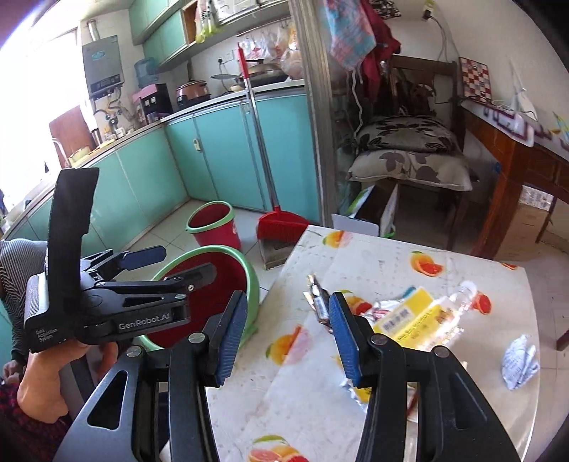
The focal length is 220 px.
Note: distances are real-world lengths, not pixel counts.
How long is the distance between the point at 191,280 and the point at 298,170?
37.30 inches

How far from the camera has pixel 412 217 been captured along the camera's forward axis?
1117 millimetres

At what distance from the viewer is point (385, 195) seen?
0.818 m

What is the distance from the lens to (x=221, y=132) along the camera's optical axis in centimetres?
110.4

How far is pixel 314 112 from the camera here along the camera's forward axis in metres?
0.573

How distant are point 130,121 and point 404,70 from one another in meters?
2.144

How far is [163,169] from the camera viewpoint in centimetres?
145.8

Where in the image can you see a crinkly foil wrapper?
(356, 387)

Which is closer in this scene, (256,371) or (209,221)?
(256,371)

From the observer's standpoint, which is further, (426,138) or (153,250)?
(426,138)

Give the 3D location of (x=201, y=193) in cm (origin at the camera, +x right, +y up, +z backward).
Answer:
(-64.7, 36.4, -159.0)

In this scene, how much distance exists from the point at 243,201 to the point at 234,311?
4.409 feet

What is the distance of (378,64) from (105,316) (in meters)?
1.102

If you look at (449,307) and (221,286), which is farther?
(221,286)

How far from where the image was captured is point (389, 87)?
2.813ft

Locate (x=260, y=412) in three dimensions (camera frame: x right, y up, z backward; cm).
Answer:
(-3.1, -21.9, -21.5)

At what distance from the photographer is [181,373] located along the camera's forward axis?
0.185 ft

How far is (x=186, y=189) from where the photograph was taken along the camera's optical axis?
1.685 metres
